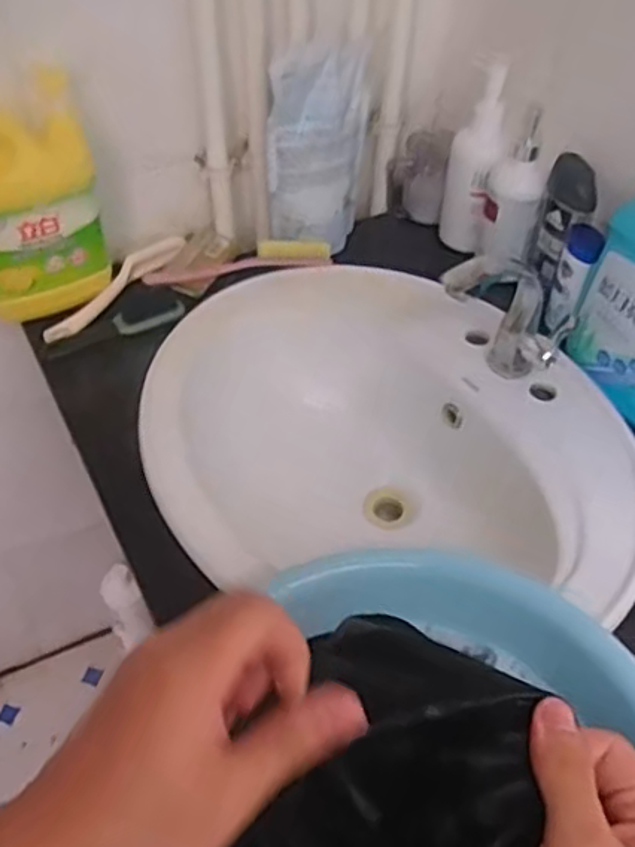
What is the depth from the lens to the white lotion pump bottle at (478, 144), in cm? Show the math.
Opposite edges: (505, 58), (448, 248)
True size across the view: about 23.0 cm
Size in the image = sqrt((505 - 448)^2 + (248 - 58)^2) = 198 px
Focal length: about 830 px
Depth = focal length * true size / size in the image = 830 * 23.0 / 198 = 96.4 cm
